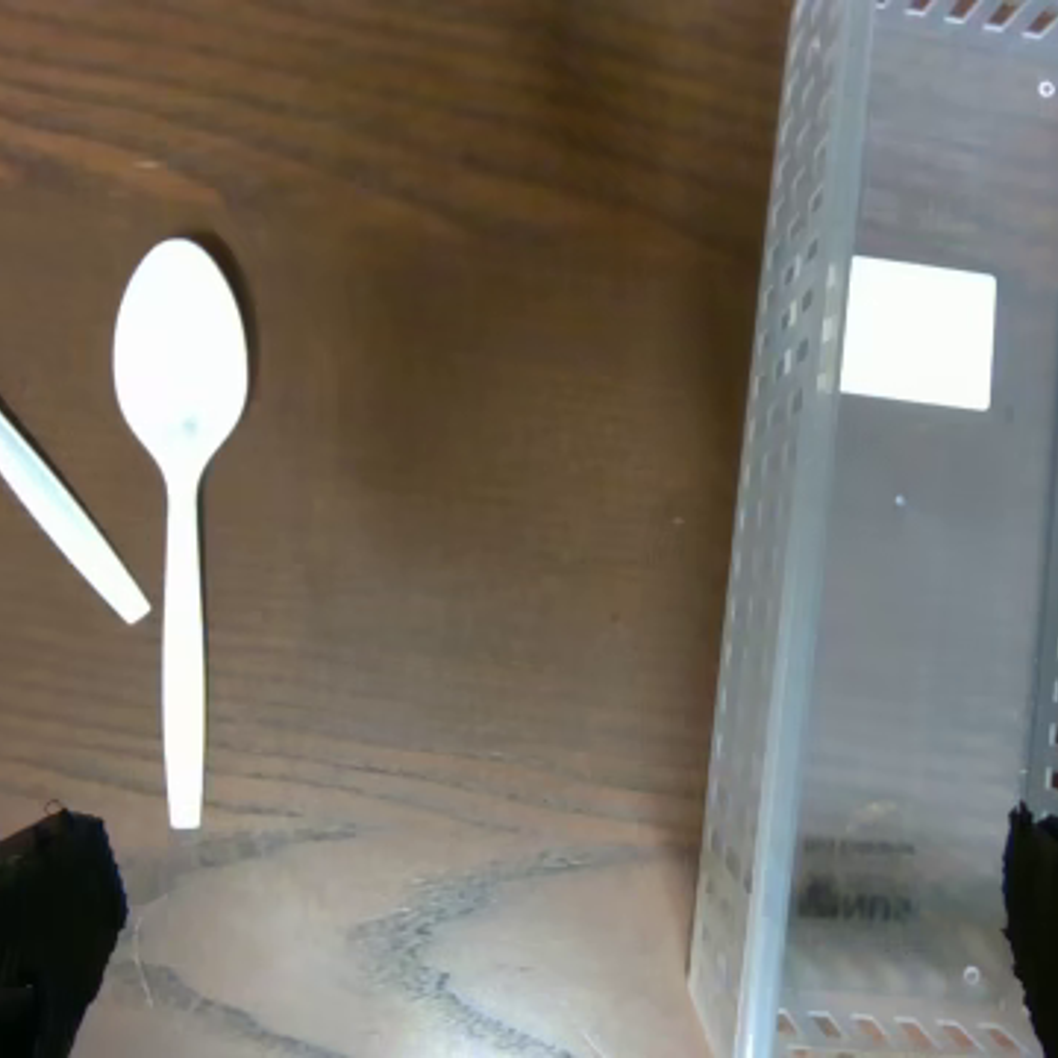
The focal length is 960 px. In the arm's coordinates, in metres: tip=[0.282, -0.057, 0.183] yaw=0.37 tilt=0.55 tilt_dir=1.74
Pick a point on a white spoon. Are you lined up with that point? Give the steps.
White spoon: pixel (180, 357)
Spot straight below the gripper: (464, 694)
Gap right in the image ≈ -0.086 m
Gap up in the image ≈ 0.099 m
Image right, in the arm's axes = (cos(yaw), sin(yaw)) = (cos(0.37), sin(0.37)) = (0.932, 0.362)
Image up, in the arm's axes = (-sin(yaw), cos(yaw)) = (-0.362, 0.932)
Move = gap right * image right + gap up * image up = -0.086 * (0.932, 0.362) + 0.099 * (-0.362, 0.932) = (-0.116, 0.061) m
Target = tip + move = (0.282, -0.057) + (-0.116, 0.061) = (0.166, 0.004) m
Length of the move = sqrt((-0.116)^2 + 0.061^2) = 0.131 m
Lined up (within 0.02 m)? 0.131 >= 0.02, so no
